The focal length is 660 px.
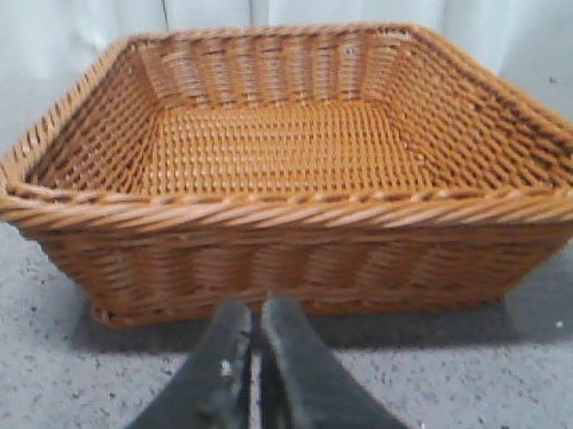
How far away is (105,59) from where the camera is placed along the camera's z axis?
0.433m

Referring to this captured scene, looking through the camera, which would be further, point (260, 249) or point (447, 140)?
point (447, 140)

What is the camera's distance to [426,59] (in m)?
0.464

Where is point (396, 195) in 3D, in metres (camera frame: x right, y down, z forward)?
(0.038, -0.007, 0.229)

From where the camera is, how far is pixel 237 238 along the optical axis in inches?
9.06

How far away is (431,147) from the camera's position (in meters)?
0.402

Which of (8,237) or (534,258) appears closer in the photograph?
(534,258)

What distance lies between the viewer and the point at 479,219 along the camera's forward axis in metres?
0.225

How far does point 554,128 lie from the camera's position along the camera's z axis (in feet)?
0.969

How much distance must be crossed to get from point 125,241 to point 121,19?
0.451m

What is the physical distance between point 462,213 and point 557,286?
108 mm

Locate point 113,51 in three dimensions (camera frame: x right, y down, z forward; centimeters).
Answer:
(-12.2, -11.5, 45.7)

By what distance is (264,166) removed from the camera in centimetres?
40.4

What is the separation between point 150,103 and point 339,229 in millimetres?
298

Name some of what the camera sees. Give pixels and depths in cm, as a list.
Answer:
- brown wicker basket [305,211]: 22.0 cm

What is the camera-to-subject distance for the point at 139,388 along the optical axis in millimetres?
240

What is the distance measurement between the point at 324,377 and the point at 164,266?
0.549ft

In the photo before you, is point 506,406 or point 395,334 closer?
point 506,406
